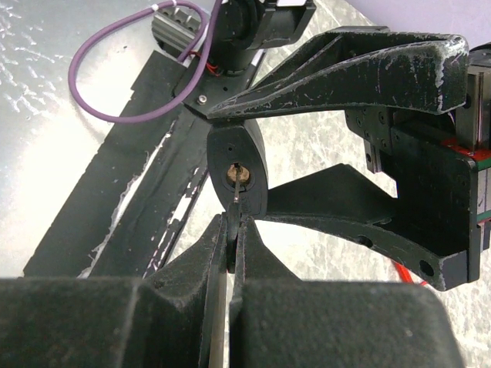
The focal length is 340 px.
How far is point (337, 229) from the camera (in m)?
0.176
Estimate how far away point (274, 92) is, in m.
0.167
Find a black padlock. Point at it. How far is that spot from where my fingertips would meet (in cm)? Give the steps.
Where the fingertips would meet: at (234, 223), depth ≈ 14.9 cm
Black padlock: at (235, 142), depth ≈ 16.9 cm
Ahead = object depth - fingertip depth = 16.9 - 14.9 = 2.0 cm
Right of the fingertips ≈ 0.0 cm
Down from the fingertips ≈ -3.8 cm
Distance = √(ahead² + right² + down²) = √(2.0² + 0.0² + (-3.8)²) = 4.3 cm
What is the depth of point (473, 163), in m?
0.116
